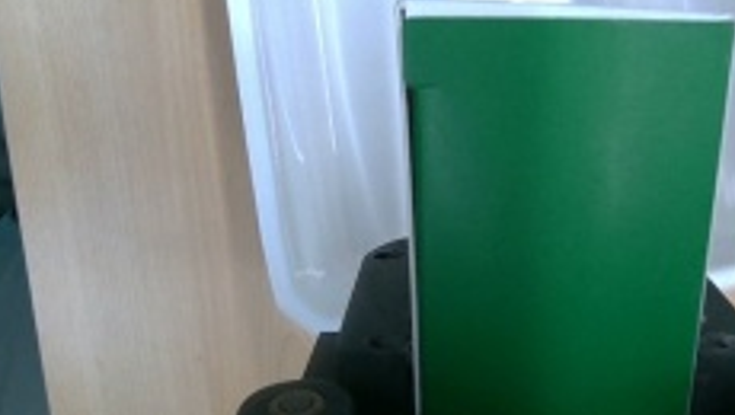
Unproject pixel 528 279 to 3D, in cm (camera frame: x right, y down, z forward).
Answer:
(1.6, 0.7, 6.8)

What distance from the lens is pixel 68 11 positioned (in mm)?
372

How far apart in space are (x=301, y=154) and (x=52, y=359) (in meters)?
0.165

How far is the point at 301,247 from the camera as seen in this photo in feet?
1.192

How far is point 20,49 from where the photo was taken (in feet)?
1.228

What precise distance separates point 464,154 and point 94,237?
1.115 ft

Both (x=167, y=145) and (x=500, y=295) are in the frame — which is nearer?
(x=500, y=295)

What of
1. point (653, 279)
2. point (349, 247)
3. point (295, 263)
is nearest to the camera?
point (653, 279)

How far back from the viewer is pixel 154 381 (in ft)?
1.219

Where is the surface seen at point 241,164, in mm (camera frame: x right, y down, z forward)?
(-62, -21, 367)

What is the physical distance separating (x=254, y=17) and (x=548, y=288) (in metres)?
0.193

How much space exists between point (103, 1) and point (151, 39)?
29 millimetres

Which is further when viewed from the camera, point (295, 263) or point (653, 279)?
point (295, 263)

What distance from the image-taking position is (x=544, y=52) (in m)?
0.062

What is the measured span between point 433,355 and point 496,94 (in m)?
0.028

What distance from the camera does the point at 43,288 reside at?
0.374 meters

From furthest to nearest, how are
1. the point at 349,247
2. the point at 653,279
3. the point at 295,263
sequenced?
the point at 349,247
the point at 295,263
the point at 653,279

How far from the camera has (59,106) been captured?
37.3 centimetres

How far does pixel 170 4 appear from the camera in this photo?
0.369 meters

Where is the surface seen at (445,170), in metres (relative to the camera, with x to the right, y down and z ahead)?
(0.008, -0.003, 0.066)

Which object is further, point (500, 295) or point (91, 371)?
point (91, 371)

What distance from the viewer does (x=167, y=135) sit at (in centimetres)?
36.9
